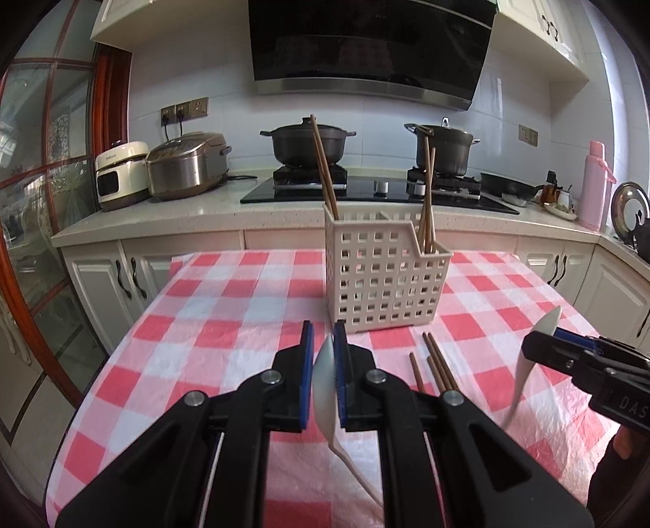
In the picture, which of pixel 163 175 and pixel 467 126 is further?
pixel 467 126

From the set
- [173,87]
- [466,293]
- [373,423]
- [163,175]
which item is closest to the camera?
[373,423]

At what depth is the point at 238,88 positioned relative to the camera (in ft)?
2.743

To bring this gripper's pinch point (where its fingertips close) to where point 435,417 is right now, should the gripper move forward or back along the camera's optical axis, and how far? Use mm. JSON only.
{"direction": "back", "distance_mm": 68}

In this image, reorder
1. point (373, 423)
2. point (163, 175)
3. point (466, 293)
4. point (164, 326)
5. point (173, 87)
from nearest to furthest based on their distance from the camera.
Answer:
point (373, 423) → point (164, 326) → point (466, 293) → point (163, 175) → point (173, 87)

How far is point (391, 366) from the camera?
0.260 metres

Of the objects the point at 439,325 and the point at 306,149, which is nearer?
the point at 439,325

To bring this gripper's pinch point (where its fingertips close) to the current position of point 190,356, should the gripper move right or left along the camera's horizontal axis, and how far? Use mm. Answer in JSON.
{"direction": "left", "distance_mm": 165}

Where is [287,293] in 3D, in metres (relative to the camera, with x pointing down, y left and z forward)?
(0.041, 0.059, 0.399)

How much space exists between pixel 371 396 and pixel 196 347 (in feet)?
0.918

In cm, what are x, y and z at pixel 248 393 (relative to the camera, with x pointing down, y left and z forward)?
(4.0, 2.4, 7.0)

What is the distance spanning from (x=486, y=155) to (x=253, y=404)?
4.577ft

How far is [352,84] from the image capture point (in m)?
0.778

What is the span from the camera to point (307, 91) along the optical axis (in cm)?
83.7

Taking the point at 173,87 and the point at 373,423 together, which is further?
the point at 173,87

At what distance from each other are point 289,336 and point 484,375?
0.248 meters

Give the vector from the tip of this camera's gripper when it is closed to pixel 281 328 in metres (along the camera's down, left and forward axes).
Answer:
(0.046, 0.056, 0.192)

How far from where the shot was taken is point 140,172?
70.2 cm

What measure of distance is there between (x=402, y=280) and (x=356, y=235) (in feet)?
0.275

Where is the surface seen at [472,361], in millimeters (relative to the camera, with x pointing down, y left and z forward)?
(116, -182, 255)

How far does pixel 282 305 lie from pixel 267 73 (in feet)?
2.862

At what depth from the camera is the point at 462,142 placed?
0.643 metres

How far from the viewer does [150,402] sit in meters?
0.195

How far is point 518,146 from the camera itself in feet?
3.109

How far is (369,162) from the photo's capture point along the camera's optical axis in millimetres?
1022

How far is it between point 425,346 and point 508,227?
47.6cm

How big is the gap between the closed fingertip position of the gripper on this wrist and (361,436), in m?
0.133
